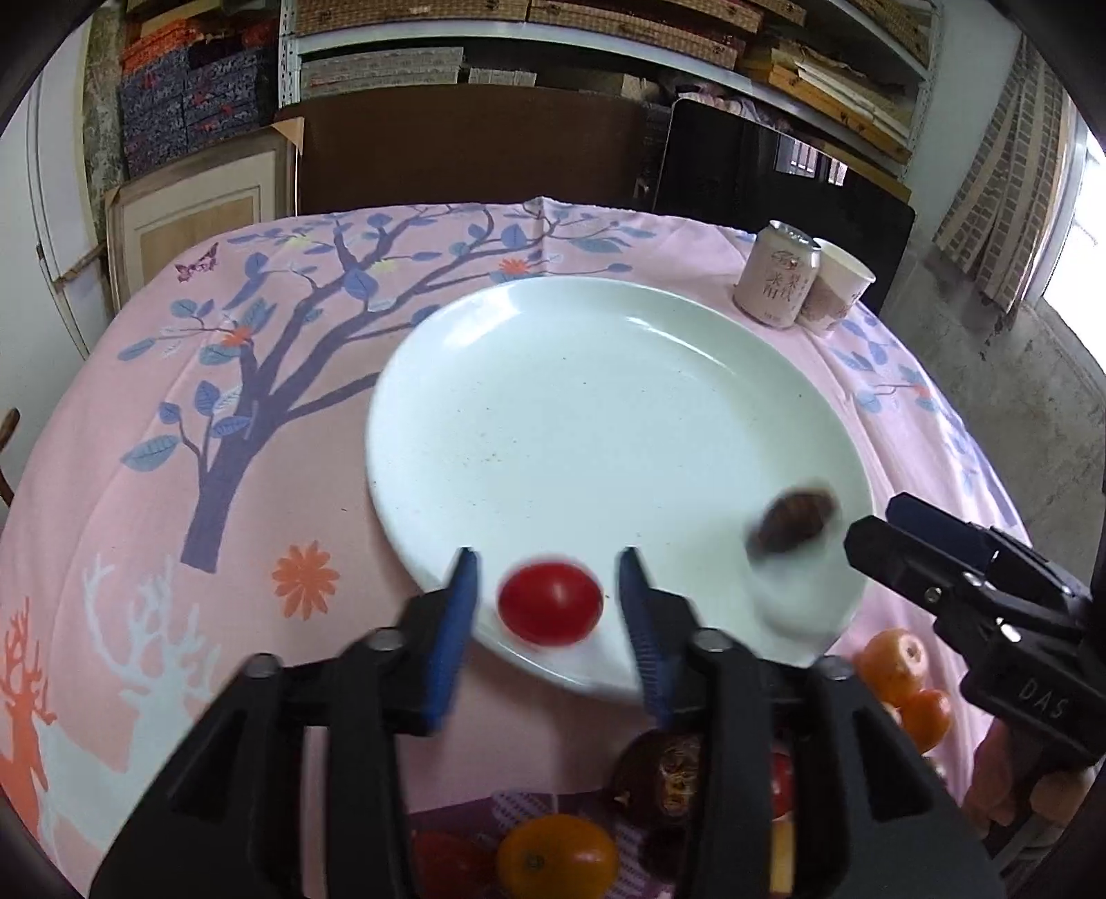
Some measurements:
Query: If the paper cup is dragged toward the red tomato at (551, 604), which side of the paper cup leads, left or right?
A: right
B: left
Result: B
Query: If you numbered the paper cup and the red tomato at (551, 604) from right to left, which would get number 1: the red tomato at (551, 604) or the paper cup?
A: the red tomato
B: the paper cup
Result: B
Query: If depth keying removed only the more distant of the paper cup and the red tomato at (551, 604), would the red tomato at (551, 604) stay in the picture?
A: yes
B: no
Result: A
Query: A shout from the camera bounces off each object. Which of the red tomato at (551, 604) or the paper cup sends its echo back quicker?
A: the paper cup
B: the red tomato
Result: B
